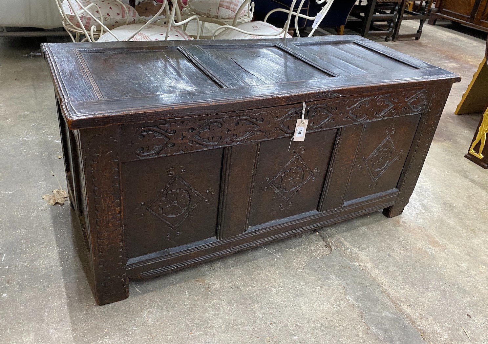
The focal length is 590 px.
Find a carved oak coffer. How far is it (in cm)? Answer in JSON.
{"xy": [233, 144], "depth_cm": 175.9}
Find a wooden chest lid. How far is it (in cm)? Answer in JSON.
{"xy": [217, 76], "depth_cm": 181.2}
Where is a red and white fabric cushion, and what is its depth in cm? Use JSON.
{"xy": [145, 33], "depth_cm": 244.9}
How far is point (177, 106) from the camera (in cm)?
160.4
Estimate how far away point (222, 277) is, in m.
1.97
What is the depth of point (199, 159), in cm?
175.0
